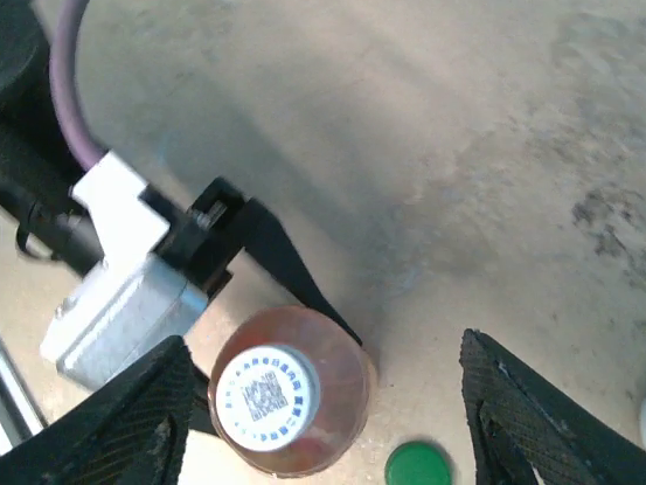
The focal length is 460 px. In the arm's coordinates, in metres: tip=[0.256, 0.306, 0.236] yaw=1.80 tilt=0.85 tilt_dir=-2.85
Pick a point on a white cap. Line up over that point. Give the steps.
White cap: pixel (263, 394)
Spot straight below the gripper: (342, 366)
Offset right in the image ~ -0.023 m
Offset up in the image ~ -0.009 m
Image right, in the arm's axes = (cos(yaw), sin(yaw)) = (cos(1.80), sin(1.80)) = (-0.227, 0.974)
Image up, in the arm's axes = (-sin(yaw), cos(yaw)) = (-0.974, -0.227)
Move = offset right * image right + offset up * image up = -0.023 * (-0.227, 0.974) + (-0.009) * (-0.974, -0.227) = (0.014, -0.020) m
Goal = tip + move = (0.256, 0.306) + (0.014, -0.020) = (0.270, 0.286) m
Length of the move = sqrt(0.014**2 + (-0.020)**2) = 0.024 m
Already lined up (within 0.02 m)? 0.024 >= 0.02, so no
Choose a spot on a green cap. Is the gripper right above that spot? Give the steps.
Green cap: pixel (418, 464)
Spot straight below the gripper: (342, 366)
Offset right in the image ~ 0.040 m
Offset up in the image ~ -0.056 m
Image right, in the arm's axes = (cos(yaw), sin(yaw)) = (cos(1.80), sin(1.80)) = (-0.227, 0.974)
Image up, in the arm's axes = (-sin(yaw), cos(yaw)) = (-0.974, -0.227)
Move = offset right * image right + offset up * image up = 0.040 * (-0.227, 0.974) + (-0.056) * (-0.974, -0.227) = (0.045, 0.052) m
Goal = tip + move = (0.256, 0.306) + (0.045, 0.052) = (0.301, 0.358) m
Length of the move = sqrt(0.045**2 + 0.052**2) = 0.069 m
Lined up (within 0.02 m)? 0.069 >= 0.02, so no
